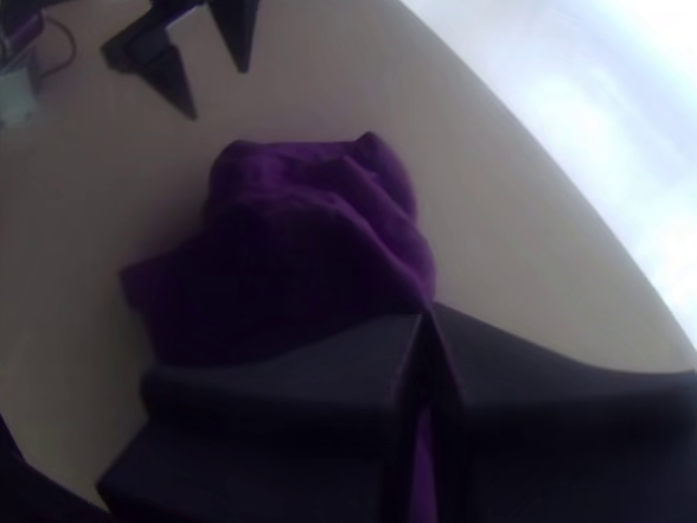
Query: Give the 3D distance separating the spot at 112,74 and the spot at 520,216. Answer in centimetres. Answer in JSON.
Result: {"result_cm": 54.0}
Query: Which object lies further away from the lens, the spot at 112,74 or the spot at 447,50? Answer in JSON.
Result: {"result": "spot at 447,50"}
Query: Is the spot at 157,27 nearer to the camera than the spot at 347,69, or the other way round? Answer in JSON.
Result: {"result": "spot at 157,27"}
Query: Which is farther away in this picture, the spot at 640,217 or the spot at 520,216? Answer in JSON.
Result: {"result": "spot at 640,217"}
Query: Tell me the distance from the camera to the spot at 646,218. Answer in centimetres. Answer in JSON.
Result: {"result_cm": 56.3}
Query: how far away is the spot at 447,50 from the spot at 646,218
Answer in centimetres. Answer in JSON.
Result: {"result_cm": 46.1}
